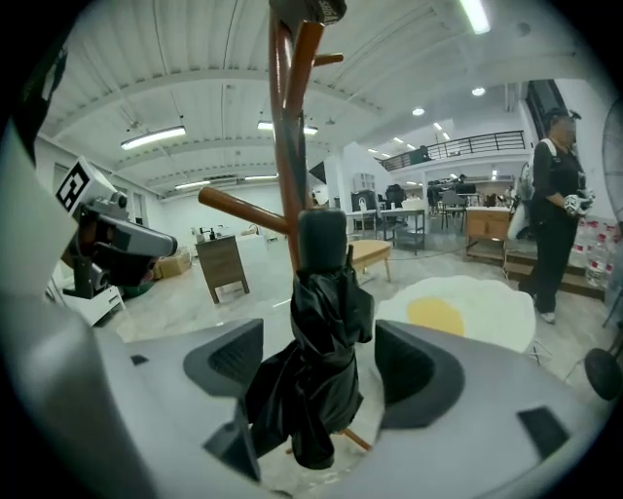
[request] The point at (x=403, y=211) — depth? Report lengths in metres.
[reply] The depth is 2.25 m.
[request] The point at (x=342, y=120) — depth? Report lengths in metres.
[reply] The depth is 2.53 m.
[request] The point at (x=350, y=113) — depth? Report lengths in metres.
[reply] The depth is 2.28 m.
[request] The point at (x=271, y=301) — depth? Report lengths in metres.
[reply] The depth is 1.55 m.
